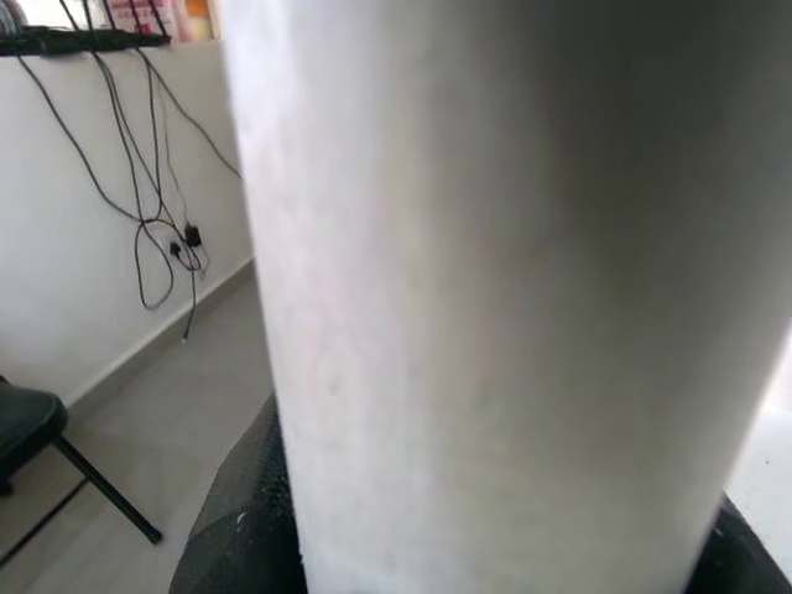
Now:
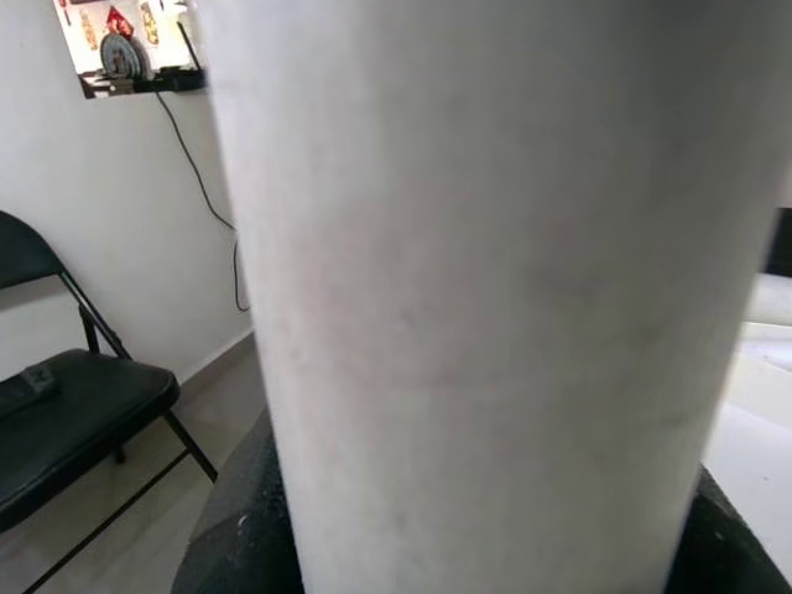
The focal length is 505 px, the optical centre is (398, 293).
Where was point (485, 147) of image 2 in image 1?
out of view
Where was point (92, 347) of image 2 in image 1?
out of view
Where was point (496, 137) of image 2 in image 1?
out of view
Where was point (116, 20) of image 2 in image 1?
out of view
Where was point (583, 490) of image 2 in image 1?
out of view
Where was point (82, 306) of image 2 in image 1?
out of view
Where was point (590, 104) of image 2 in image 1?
out of view
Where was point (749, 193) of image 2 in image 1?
out of view
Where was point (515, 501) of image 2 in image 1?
out of view
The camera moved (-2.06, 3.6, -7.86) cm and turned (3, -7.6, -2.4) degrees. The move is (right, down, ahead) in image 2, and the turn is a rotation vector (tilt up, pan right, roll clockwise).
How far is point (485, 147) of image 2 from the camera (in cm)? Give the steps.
In image 1: out of view, so can't triangulate
Estimated depth ≈ 4.5 cm
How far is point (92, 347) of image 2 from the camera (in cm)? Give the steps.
In image 1: out of view, so can't triangulate
Estimated depth ≈ 99.4 cm
